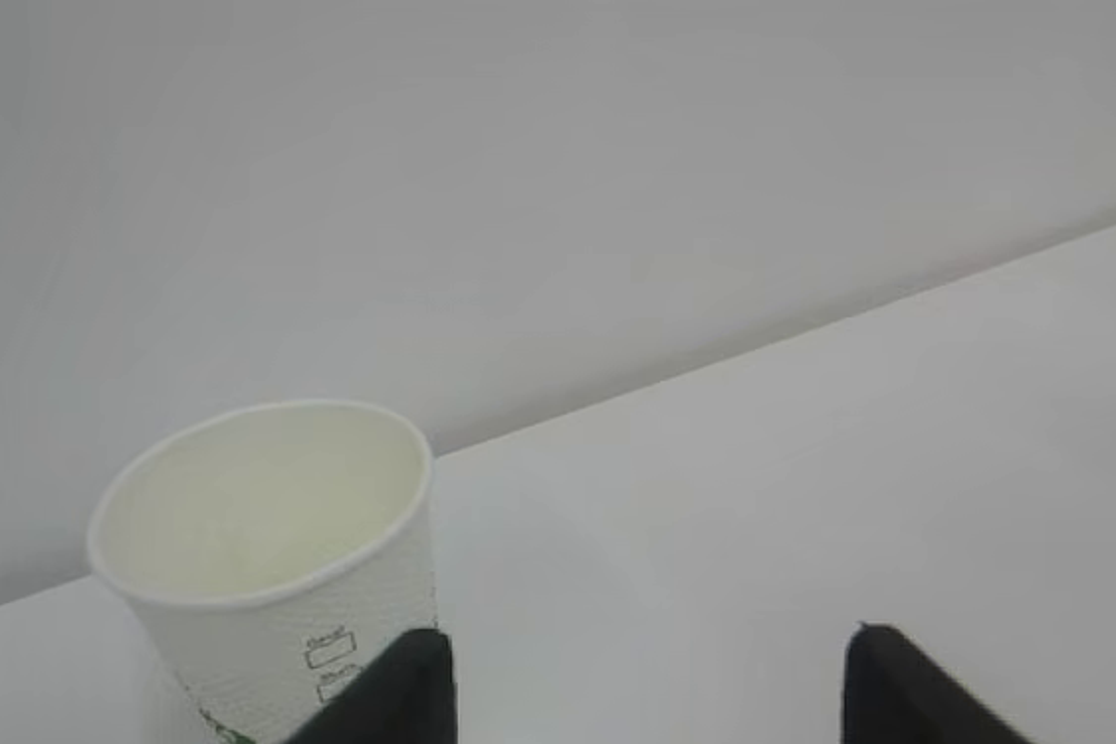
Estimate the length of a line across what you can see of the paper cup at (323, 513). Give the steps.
Actual span ≈ 8.4 cm
Edge pixels: (154, 641), (423, 438)
Span in the image = √((423 − 154)² + (641 − 438)²) = 337 px
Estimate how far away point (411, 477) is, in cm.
27.7
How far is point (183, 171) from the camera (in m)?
0.37
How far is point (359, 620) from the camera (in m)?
0.25
